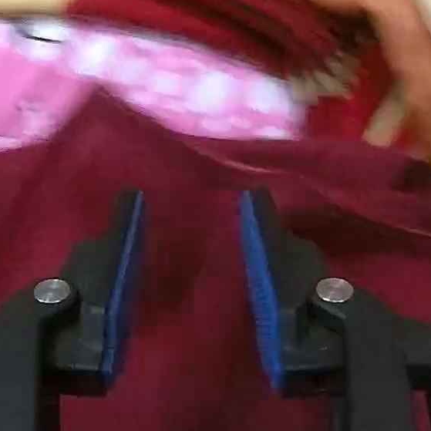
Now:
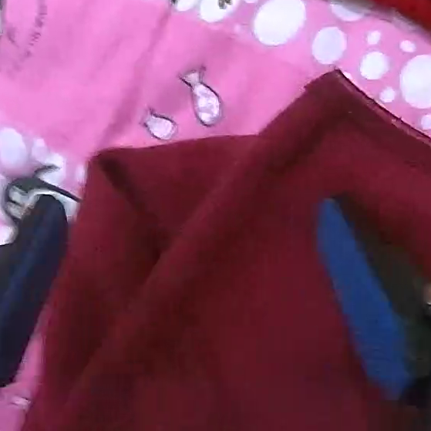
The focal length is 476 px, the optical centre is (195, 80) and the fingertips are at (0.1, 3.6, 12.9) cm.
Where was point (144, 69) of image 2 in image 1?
out of view
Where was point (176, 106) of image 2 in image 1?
[12, 127]
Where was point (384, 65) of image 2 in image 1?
[174, 82]
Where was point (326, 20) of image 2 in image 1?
[132, 52]
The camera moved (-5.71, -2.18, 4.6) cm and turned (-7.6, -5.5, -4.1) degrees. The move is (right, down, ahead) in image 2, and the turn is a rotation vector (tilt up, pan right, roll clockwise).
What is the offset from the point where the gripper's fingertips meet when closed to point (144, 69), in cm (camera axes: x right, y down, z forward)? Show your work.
Same point in image 1: out of view, so can't triangulate
Estimated depth ≈ 18.4 cm
Right of the camera = (x − centre x) × depth ÷ focal length = (144 − 195) × 18.4 ÷ 476 = -2.0 cm
Down from the camera = (y − centre y) × depth ÷ focal length = (69 − 80) × 18.4 ÷ 476 = -0.4 cm
Offset = (right, down, depth) − fingertips = (-2.0, -0.4, 18.4) − (0.1, 3.6, 12.9) = (-2.1, -4.0, 5.5) cm
Between the fingers? no
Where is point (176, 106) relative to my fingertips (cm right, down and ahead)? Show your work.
Same point in image 1: (12, 127)
Lens distortion: too large to triangulate
Estimated depth ≈ 17.5 cm
Right of the camera = (x − centre x) × depth ÷ focal length = (176 − 195) × 17.5 ÷ 476 = -0.7 cm
Down from the camera = (y − centre y) × depth ÷ focal length = (106 − 80) × 17.5 ÷ 476 = 1.0 cm
Offset = (right, down, depth) − fingertips = (-0.7, 1.0, 17.5) − (0.1, 3.6, 12.9) = (-0.8, -2.6, 4.6) cm
Between the fingers? no
